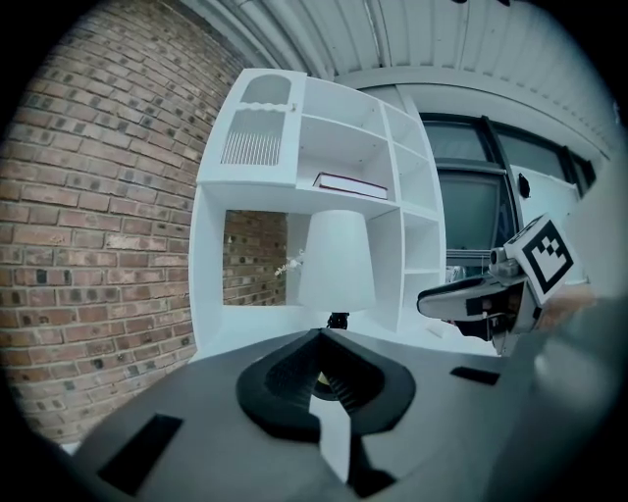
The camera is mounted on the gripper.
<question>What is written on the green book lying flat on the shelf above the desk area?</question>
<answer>The item lying flat on that shelf is not green; it is dark red and white.</answer>
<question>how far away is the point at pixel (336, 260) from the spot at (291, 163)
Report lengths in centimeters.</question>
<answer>33.6 centimetres</answer>
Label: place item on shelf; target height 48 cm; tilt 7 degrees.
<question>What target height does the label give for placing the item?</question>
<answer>The label gives a target height of 48 cm.</answer>
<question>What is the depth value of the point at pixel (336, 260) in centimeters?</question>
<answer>23.4 centimetres</answer>
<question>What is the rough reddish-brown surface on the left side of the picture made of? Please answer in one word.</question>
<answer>Brick</answer>
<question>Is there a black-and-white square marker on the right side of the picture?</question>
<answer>Yes, a black-and-white square marker is visible on the right side.</answer>
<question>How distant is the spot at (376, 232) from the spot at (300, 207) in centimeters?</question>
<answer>35.9 centimetres</answer>
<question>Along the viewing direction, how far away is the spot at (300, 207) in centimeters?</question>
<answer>57.2 centimetres</answer>
